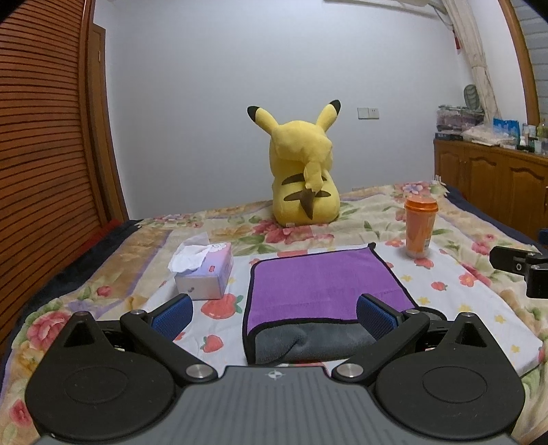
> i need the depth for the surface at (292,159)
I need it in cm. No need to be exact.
From the viewpoint of this photo, the surface at (292,159) is 78 cm away.
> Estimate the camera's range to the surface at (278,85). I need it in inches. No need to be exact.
From where the picture was taken, the surface at (278,85) is about 61 in away.
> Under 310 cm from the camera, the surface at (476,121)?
Yep
